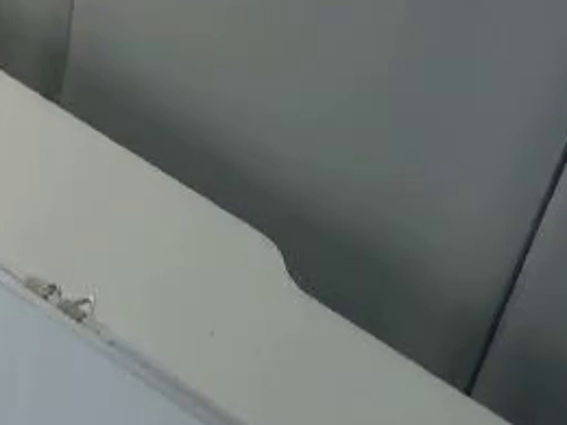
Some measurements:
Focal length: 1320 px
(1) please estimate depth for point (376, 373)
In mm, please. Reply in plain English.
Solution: The distance from the camera to point (376, 373) comes out to 791 millimetres.
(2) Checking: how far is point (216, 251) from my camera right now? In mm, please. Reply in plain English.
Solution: The camera sees point (216, 251) at a depth of 860 millimetres.
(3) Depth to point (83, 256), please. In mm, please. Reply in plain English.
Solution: The camera is separated from point (83, 256) by 819 millimetres.
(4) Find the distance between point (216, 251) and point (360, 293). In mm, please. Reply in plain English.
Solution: The actual distance between point (216, 251) and point (360, 293) is close to 112 millimetres.
